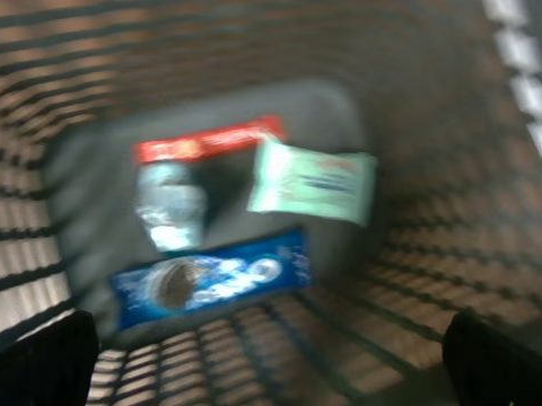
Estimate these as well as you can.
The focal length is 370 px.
Q1. What depth does the camera see the surface at (256, 337) at?
[A] 20.7 cm
[B] 9.2 cm
[C] 31.2 cm
[D] 13.8 cm
A1. [C] 31.2 cm

Q2. Could you figure out which of the surface at (512, 293) and the surface at (98, 117) is farther away?
[A] the surface at (98, 117)
[B] the surface at (512, 293)
A2. [A] the surface at (98, 117)

Q3. The surface at (15, 290) is how far from the surface at (527, 356)?
[A] 31.2 cm
[B] 56.1 cm
A3. [A] 31.2 cm

Q4. So how far away from us is the surface at (15, 290) in this picture?
[A] 13.1 cm
[B] 6.4 cm
[C] 54.8 cm
[D] 26.8 cm
A4. [D] 26.8 cm

